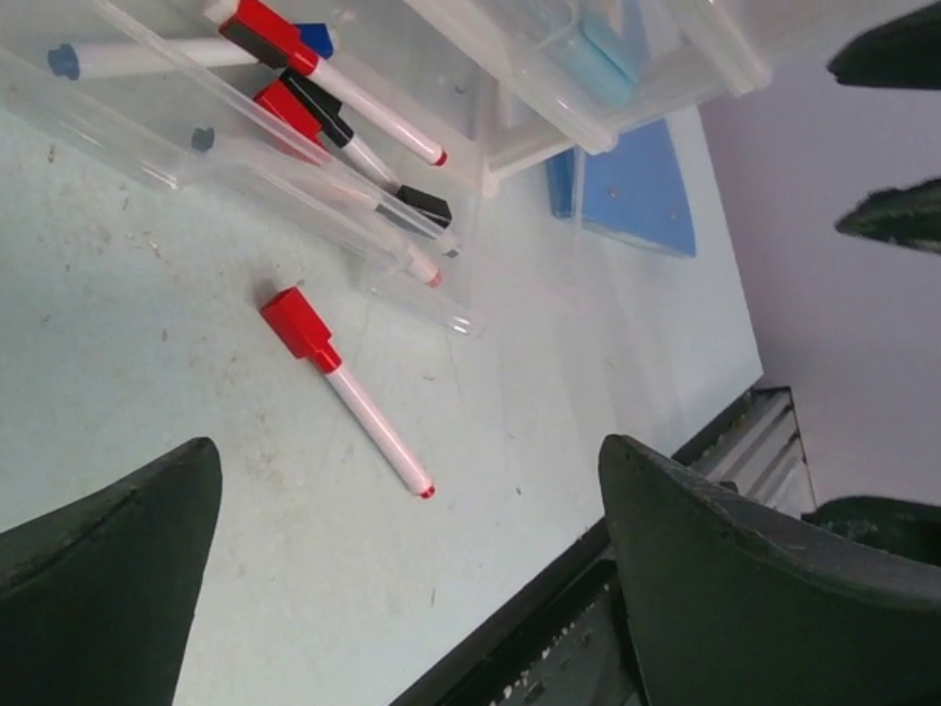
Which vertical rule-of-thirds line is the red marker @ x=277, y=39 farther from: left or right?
right
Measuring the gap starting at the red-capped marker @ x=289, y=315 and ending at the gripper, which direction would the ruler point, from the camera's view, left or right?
right
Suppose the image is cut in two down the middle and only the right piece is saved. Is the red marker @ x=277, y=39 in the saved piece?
no
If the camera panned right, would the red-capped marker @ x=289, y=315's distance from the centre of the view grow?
yes
